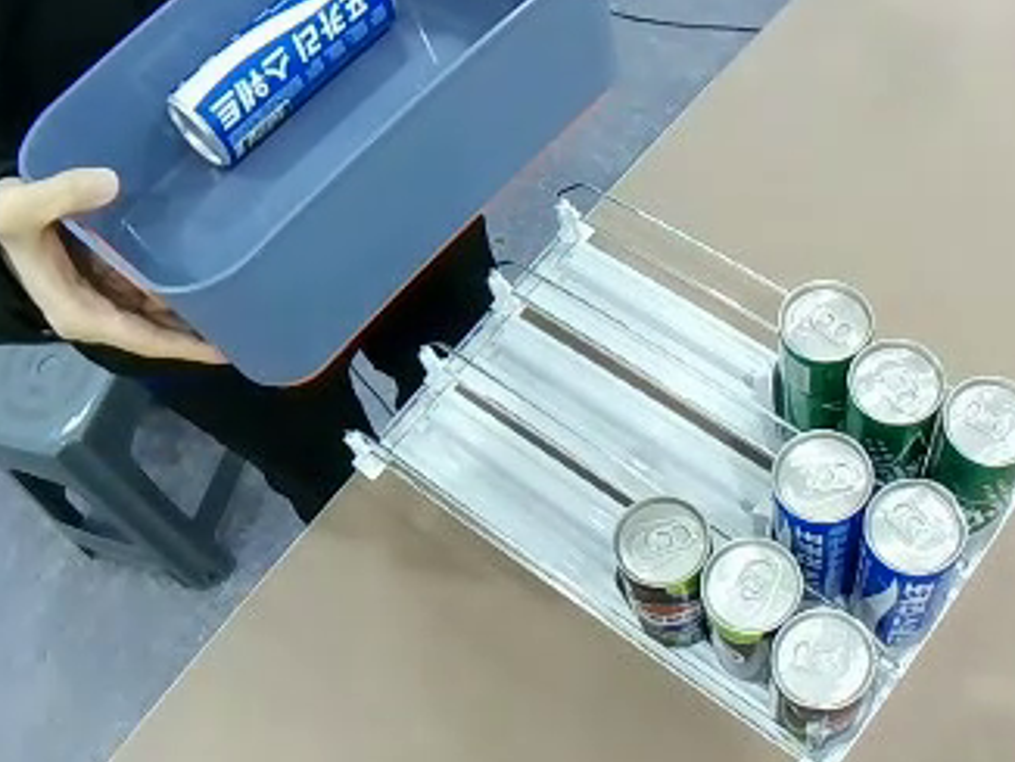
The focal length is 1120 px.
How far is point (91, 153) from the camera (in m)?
0.546
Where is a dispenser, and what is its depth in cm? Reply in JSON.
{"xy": [596, 371], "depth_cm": 75.6}
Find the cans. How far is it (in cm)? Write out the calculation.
Pixel: (829, 530)
Edge pixels: (773, 503), (861, 524)
Apparent size = √((861 - 773)² + (524 - 503)²) = 90 px
Real size ≈ 4.5 cm
Depth = focal length · real size / apparent size = 1120 · 4.5 / 90 = 56.0 cm
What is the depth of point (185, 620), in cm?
175.4
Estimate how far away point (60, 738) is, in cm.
169.8
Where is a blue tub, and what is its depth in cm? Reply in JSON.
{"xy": [474, 60], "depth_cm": 47.9}
